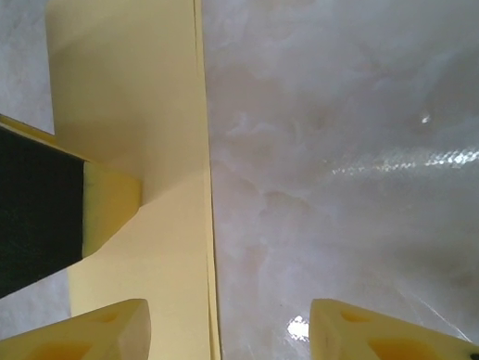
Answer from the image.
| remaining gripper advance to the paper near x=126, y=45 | 0.117 meters |
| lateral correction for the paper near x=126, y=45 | left |
